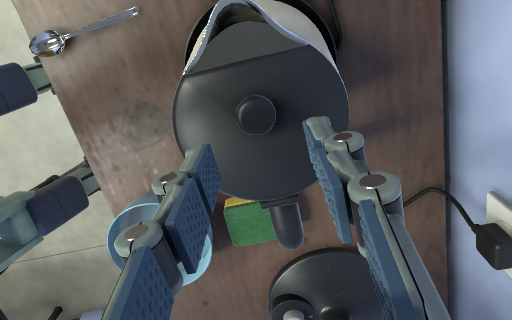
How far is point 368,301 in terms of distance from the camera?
1.783ft

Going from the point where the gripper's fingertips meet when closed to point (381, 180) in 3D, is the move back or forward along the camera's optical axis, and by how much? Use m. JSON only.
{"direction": "back", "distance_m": 0.063}

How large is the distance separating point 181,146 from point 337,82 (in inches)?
4.35

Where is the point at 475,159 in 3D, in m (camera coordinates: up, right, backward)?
(0.001, 0.265, -0.422)

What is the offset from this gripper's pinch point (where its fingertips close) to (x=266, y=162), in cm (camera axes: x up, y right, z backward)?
(0.3, 0.5, -6.6)

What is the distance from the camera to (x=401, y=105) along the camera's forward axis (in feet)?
1.467

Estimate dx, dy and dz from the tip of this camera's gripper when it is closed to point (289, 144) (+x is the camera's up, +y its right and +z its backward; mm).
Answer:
(15, 20, -61)

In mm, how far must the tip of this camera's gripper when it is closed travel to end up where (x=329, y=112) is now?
78

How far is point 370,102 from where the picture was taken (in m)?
0.446

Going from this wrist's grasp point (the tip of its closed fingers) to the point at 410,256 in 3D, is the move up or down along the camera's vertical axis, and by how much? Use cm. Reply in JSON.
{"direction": "down", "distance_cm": 2.0}

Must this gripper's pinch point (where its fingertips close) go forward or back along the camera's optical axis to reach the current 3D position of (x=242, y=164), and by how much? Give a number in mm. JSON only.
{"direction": "forward", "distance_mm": 67}

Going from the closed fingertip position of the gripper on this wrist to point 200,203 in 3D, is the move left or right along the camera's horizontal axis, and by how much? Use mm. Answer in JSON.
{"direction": "left", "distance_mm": 26}

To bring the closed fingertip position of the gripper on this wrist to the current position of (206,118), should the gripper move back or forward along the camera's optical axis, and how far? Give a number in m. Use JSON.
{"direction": "forward", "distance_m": 0.055}

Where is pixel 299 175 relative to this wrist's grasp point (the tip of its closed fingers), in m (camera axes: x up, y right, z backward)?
(-0.006, 0.028, -0.072)

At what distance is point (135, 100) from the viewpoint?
0.448 m

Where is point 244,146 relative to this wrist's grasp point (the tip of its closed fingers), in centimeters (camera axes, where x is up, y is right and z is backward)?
(1.3, -1.0, -6.1)

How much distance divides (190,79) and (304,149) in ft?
0.283

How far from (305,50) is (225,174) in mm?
97

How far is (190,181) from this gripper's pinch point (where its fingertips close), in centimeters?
3.8

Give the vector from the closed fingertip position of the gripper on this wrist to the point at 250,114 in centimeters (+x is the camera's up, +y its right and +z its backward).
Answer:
(3.1, -0.6, -3.3)
